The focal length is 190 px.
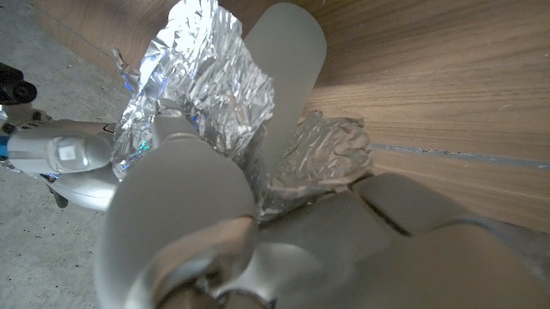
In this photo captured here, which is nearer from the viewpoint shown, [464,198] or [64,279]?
[464,198]

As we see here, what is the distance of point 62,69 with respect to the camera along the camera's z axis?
0.59 metres

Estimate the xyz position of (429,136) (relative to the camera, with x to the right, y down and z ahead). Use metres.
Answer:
(0.209, -0.028, 0.252)

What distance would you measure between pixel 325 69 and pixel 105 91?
78.8 cm

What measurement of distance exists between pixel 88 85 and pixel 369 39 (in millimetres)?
844

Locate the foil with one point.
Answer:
(202, 81)

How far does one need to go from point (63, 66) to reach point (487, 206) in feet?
3.68

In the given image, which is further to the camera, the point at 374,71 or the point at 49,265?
the point at 49,265

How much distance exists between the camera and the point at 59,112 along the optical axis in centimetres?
59.3

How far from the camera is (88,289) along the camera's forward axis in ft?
2.30

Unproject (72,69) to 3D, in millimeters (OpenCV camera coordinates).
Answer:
(-626, -263, 604)

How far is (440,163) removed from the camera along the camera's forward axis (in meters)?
0.30

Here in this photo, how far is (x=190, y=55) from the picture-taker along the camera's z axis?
10.4 centimetres

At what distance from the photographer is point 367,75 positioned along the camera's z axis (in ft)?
0.67

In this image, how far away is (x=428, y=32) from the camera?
0.477 feet

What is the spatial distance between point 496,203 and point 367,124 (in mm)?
281

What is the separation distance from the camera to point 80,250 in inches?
26.46

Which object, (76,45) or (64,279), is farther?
(64,279)
